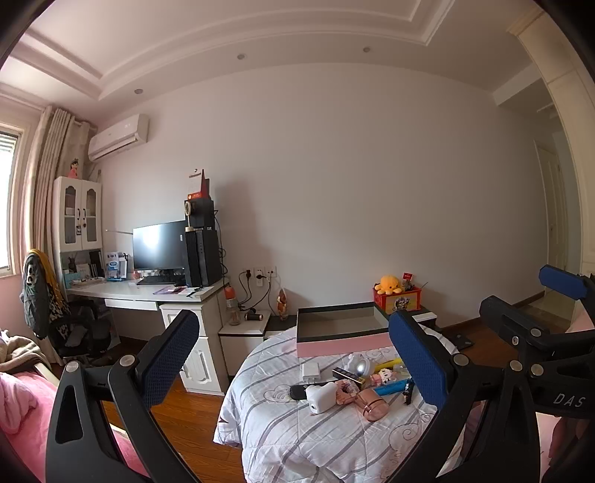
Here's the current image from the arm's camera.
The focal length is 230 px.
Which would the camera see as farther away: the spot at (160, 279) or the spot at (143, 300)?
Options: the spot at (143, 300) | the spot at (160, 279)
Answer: the spot at (160, 279)
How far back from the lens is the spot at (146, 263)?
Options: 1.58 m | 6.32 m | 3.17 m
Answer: 1.58 m
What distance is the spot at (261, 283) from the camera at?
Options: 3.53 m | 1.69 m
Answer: 1.69 m
